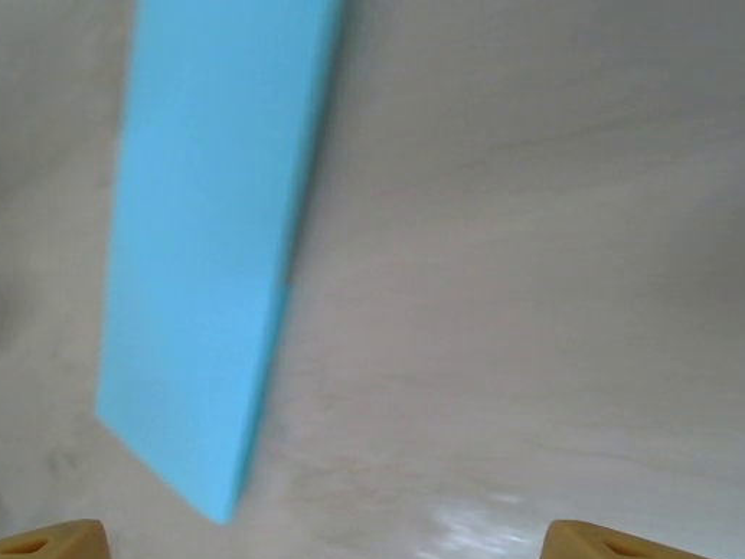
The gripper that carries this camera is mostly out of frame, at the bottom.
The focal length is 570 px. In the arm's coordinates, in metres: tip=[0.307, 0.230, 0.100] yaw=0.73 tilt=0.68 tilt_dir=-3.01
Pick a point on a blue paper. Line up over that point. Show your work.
Blue paper: pixel (229, 75)
Where the gripper would land: (493, 433)
Error right in the picture ~ -0.096 m
Error up in the picture ~ 0.118 m
Picture right, in the arm's axes = (cos(yaw), sin(yaw)) = (cos(0.73), sin(0.73)) = (0.745, 0.667)
Picture up, in the arm's axes = (-sin(yaw), cos(yaw)) = (-0.667, 0.745)
Move = error right * picture right + error up * picture up = -0.096 * (0.745, 0.667) + 0.118 * (-0.667, 0.745) = (-0.150, 0.024) m
Target = tip + move = (0.307, 0.230) + (-0.150, 0.024) = (0.157, 0.254) m
Length of the move = sqrt((-0.150)**2 + 0.024**2) = 0.152 m
Lined up before moving (within 0.02 m)? 0.152 >= 0.02, so no
